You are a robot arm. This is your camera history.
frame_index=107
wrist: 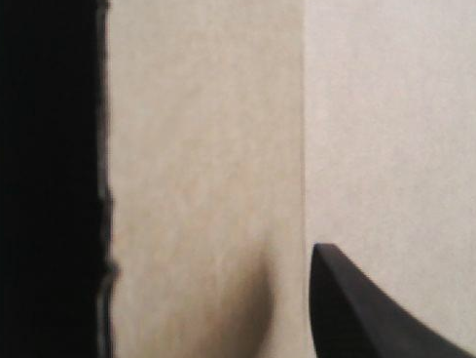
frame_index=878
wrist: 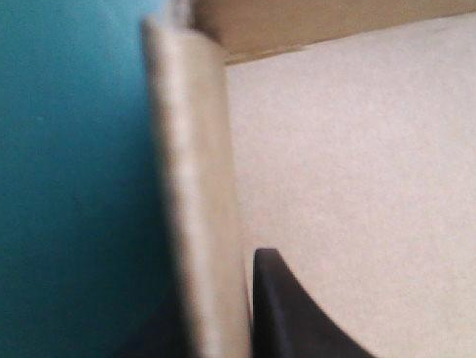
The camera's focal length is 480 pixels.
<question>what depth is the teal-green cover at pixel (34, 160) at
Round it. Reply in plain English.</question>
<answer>Roughly 13 cm.</answer>
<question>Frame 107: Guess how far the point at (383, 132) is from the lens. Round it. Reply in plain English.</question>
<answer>The point at (383, 132) sits about 18 cm away.</answer>
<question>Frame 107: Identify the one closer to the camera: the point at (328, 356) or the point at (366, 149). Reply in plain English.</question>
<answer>The point at (328, 356), it seems.</answer>
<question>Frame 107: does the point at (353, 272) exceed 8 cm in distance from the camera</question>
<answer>yep</answer>
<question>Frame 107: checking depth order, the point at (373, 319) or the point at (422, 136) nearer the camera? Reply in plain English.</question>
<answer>The point at (373, 319) is closer to the camera.</answer>
